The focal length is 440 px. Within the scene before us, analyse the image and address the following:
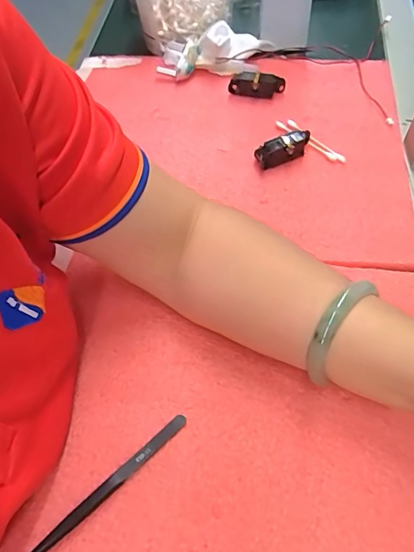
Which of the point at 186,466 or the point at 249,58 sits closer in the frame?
the point at 186,466

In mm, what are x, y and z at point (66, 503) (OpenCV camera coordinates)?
(-87, 141, 276)

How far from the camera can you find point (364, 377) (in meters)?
0.257

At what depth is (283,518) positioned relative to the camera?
0.268 metres

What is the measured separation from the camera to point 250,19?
0.563 metres

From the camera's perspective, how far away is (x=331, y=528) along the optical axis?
26.4 centimetres

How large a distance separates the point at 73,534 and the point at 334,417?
178 millimetres

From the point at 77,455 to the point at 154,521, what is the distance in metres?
0.065

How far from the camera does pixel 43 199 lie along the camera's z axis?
0.240 m

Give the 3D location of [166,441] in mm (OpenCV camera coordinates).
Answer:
(-27, 108, 292)

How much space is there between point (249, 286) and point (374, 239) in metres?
0.137

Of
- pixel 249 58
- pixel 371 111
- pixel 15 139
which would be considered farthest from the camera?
pixel 249 58

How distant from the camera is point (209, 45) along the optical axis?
461 millimetres

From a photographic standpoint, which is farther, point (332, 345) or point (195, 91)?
point (195, 91)

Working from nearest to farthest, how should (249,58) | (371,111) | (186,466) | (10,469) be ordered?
1. (10,469)
2. (186,466)
3. (371,111)
4. (249,58)

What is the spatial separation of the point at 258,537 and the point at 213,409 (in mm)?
78

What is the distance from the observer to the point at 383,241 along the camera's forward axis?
355 millimetres

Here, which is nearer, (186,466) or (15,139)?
(15,139)

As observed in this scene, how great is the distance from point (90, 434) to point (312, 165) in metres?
0.295

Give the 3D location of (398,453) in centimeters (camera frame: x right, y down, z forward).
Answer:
(11.9, 11.0, 28.0)

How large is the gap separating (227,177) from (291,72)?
0.168m

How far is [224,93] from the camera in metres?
0.461

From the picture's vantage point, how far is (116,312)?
0.342 metres
